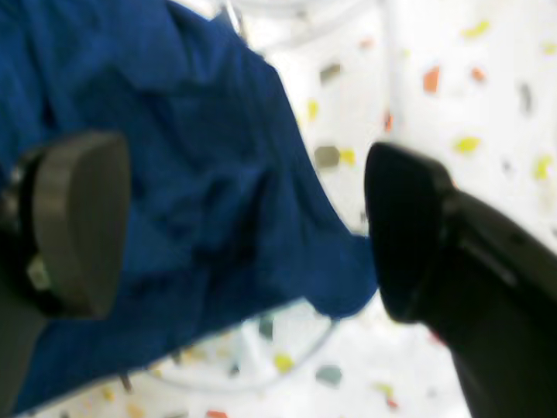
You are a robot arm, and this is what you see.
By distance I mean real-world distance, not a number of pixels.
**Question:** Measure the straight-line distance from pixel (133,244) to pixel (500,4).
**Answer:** Close to 187 mm.

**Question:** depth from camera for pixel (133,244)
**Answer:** 182 mm.

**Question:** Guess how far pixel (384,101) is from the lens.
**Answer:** Roughly 196 mm from the viewpoint.

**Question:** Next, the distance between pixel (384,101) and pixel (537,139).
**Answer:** My estimate is 67 mm.

